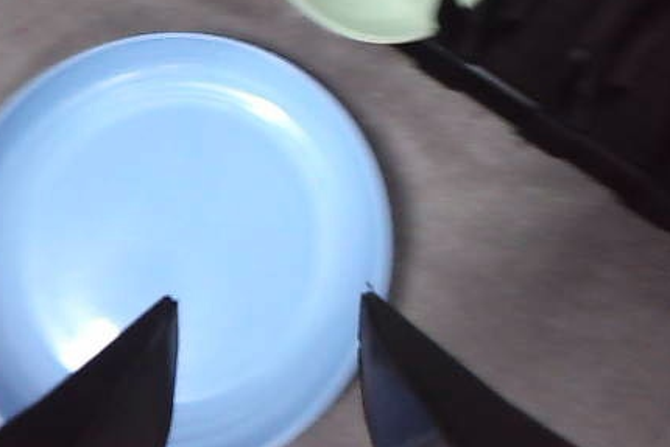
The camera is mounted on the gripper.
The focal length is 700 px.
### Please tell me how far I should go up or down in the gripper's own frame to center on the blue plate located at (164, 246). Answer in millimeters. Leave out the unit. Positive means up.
-90

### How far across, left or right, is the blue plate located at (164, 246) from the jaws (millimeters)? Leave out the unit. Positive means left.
+48

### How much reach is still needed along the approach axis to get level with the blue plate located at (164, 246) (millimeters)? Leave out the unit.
188

